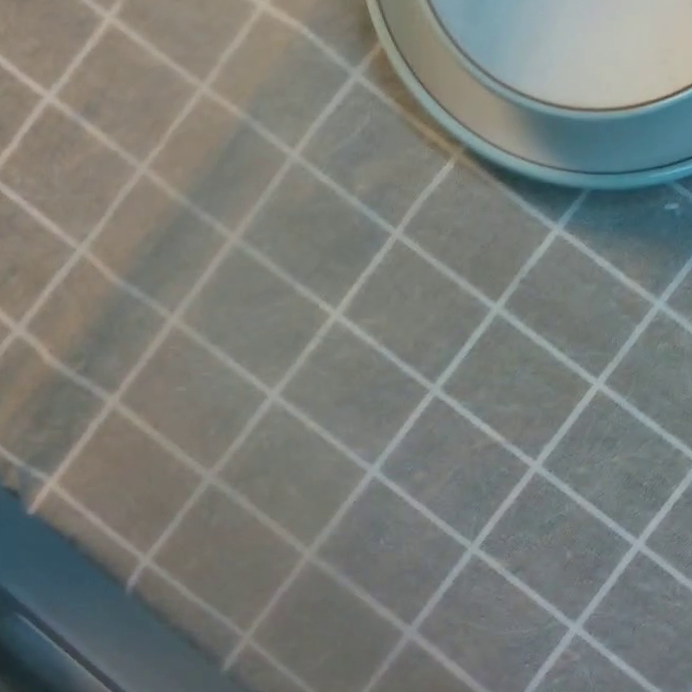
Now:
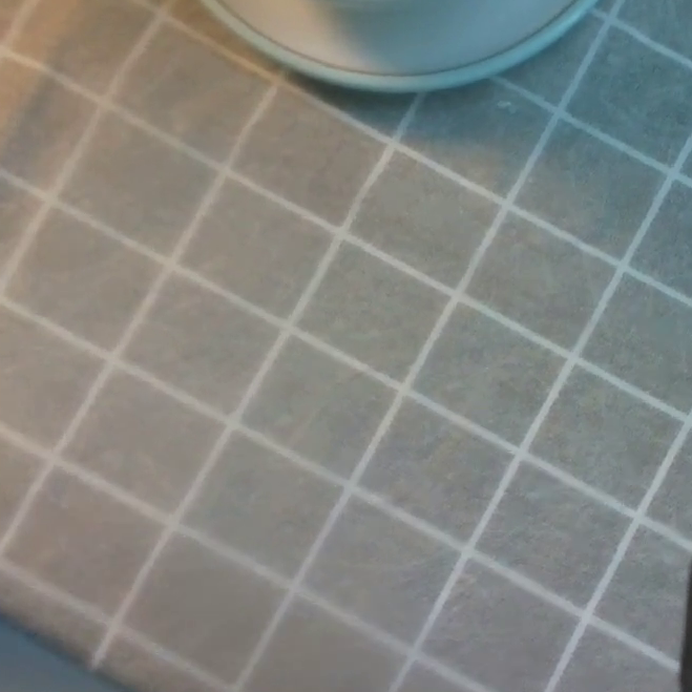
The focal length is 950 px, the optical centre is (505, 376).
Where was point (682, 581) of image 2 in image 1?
out of view
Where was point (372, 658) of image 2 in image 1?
out of view
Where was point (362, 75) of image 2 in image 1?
[536, 165]
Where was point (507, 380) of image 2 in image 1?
[634, 473]
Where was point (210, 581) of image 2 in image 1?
[330, 615]
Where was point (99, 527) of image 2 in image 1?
[238, 548]
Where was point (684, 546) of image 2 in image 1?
out of view
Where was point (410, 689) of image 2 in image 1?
out of view
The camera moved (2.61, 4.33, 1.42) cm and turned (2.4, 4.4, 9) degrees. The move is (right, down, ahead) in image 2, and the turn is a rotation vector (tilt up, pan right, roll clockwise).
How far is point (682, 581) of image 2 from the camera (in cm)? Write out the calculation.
Same point in image 1: out of view, so can't triangulate
Depth by eye ≈ 33.7 cm
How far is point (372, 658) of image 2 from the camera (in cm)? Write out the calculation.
Same point in image 1: out of view, so can't triangulate
Depth by eye ≈ 33.0 cm
